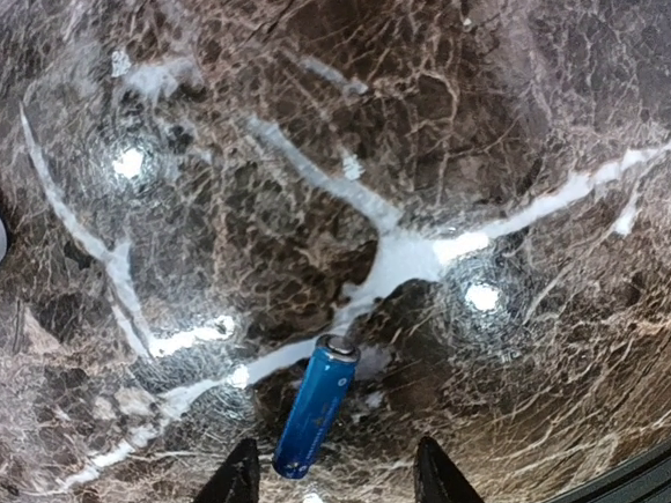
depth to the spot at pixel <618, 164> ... 0.077 m.
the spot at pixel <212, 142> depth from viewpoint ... 0.076 m.
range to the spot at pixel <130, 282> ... 0.085 m.
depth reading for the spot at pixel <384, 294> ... 0.086 m.
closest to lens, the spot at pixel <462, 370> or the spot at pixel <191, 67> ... The spot at pixel <191, 67>.
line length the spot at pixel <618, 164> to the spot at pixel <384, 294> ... 0.065 m.
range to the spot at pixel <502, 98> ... 0.073 m.
